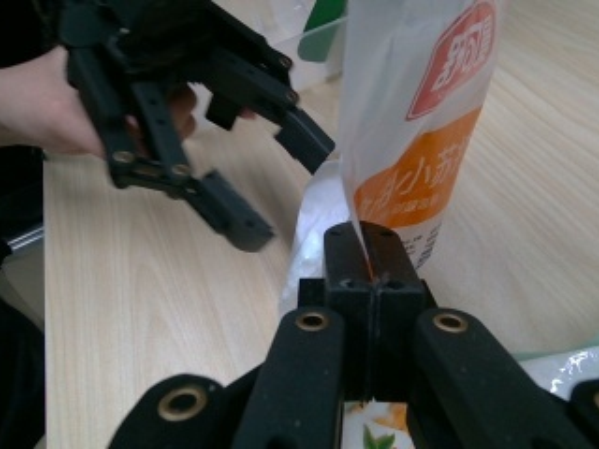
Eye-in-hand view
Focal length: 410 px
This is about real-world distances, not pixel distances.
| pixel [420, 227] / pixel [403, 350] distance | 7.7 cm |
| nearest to cam (pixel [23, 193]|pixel [195, 322]) | pixel [195, 322] |
| viewer distance to pixel [161, 309] | 25.2 cm |
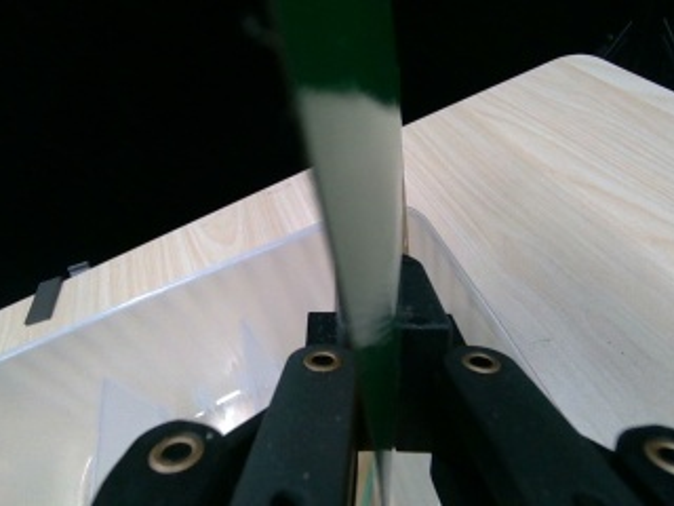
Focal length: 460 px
| pixel [121, 325] / pixel [584, 372] distance | 22.8 cm |
| nearest to cam (pixel [434, 117]|pixel [123, 422]) | pixel [123, 422] |
| viewer distance to pixel [618, 277] | 25.9 cm |
